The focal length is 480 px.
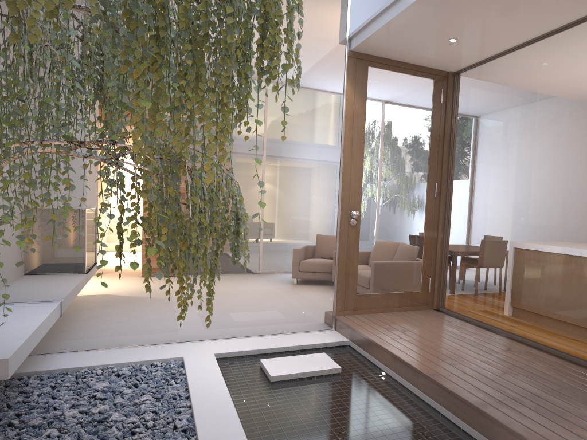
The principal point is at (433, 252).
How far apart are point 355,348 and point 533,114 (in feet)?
7.98

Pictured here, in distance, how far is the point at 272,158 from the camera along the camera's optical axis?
13.7ft

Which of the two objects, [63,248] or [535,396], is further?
[63,248]

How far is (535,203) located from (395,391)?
5.93 ft

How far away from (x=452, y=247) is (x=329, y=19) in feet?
7.92

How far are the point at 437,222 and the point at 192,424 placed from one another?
10.0 feet

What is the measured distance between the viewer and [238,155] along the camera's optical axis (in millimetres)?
4028

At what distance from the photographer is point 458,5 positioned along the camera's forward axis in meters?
3.35

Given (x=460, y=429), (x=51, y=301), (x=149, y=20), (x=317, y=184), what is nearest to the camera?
(x=149, y=20)

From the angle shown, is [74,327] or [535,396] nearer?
[535,396]

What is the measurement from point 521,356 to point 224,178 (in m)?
2.37

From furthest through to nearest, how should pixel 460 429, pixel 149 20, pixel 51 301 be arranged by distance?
pixel 51 301 > pixel 460 429 > pixel 149 20

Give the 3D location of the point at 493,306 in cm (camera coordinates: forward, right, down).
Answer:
(432, 59, 49)

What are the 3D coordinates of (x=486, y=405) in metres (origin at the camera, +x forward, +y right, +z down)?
(2.59, 0.33, 0.82)

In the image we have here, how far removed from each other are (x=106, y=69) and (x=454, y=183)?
323 centimetres

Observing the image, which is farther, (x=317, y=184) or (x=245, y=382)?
(x=317, y=184)

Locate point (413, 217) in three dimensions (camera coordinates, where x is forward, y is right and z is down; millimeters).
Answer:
(4906, -172, -358)

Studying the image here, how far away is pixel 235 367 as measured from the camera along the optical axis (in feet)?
11.7

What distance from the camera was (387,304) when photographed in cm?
485

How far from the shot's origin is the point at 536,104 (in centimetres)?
387

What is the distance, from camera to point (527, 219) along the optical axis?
12.9 ft

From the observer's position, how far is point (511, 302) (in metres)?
4.11

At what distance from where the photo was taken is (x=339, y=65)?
437cm
